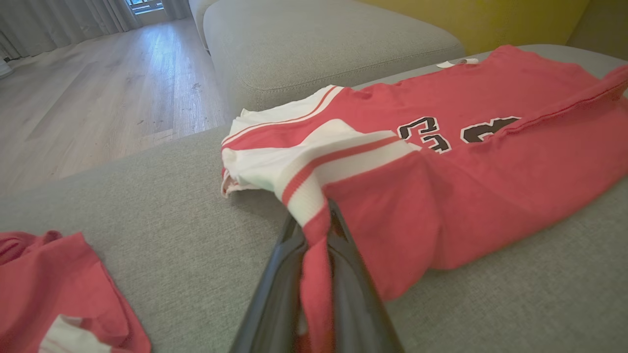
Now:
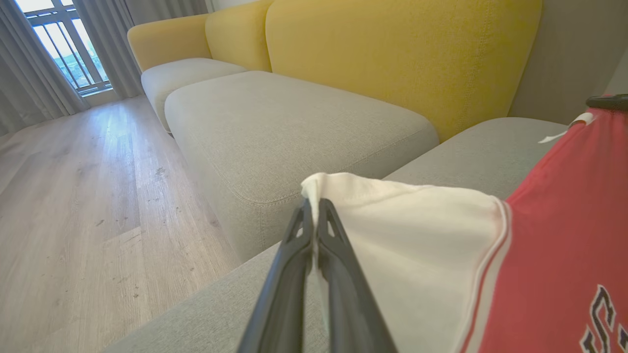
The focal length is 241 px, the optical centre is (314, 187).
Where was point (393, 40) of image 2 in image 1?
out of view
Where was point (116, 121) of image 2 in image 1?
[163, 39]
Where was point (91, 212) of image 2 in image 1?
[134, 113]
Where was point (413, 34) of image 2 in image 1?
out of view
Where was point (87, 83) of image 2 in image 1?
[141, 1]
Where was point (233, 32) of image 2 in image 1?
out of view
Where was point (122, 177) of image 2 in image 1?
[163, 88]
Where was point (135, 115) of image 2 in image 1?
[181, 36]
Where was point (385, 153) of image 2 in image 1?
[398, 63]
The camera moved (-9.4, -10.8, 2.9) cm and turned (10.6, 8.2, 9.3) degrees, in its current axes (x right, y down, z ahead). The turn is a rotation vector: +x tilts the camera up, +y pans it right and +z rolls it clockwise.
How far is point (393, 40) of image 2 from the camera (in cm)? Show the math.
In image 1: out of view, so can't triangulate
Depth by eye ~ 68.4 cm
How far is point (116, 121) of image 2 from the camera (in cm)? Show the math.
In image 1: (163, 39)
Lens distortion: too large to triangulate
Depth by eye ~ 199.3 cm
